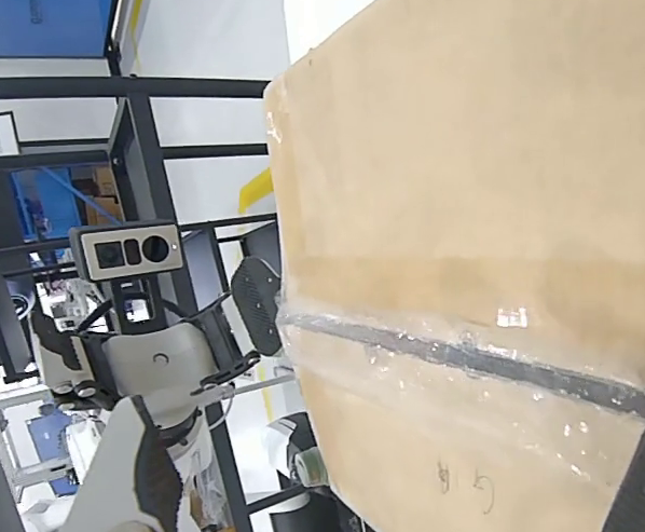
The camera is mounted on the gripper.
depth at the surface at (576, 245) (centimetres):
12.2
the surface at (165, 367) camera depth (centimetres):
32.6
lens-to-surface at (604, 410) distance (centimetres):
11.8
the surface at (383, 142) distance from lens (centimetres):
19.8
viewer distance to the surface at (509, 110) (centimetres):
13.8
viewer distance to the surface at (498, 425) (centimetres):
15.9
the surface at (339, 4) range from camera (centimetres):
56.0
